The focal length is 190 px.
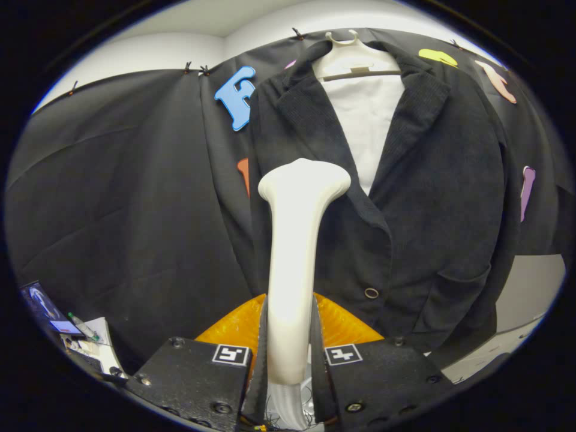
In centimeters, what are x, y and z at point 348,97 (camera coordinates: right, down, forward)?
(8.2, -19.0, 21.0)

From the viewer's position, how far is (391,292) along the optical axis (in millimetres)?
234

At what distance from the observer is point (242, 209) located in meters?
0.89

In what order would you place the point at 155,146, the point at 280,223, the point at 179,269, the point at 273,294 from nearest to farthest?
the point at 273,294, the point at 280,223, the point at 155,146, the point at 179,269

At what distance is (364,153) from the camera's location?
22.5cm

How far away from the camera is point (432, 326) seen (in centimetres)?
19.5

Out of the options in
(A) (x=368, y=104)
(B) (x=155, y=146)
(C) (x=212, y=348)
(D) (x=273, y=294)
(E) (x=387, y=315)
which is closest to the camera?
(C) (x=212, y=348)

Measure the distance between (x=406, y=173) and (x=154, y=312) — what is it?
1.10m

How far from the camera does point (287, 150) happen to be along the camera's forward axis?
264 mm

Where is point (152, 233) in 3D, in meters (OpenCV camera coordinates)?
(-0.586, 0.084, 0.678)

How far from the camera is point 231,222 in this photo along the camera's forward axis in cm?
97.2

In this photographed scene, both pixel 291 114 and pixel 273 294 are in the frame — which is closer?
pixel 273 294

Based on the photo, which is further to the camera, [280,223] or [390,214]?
[390,214]

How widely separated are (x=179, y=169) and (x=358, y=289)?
0.86 m

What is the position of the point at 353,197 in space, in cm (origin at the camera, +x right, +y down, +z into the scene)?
(7.8, -2.6, 22.2)

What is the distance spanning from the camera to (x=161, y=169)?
0.68 metres

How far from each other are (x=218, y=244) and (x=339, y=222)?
33.02 inches

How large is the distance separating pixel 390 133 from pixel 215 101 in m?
0.96

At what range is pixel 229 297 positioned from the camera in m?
1.00

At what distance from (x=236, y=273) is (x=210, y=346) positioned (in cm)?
106.2

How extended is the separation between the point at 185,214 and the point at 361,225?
0.80 metres

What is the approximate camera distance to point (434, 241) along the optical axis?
0.19m

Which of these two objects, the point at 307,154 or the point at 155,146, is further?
the point at 155,146
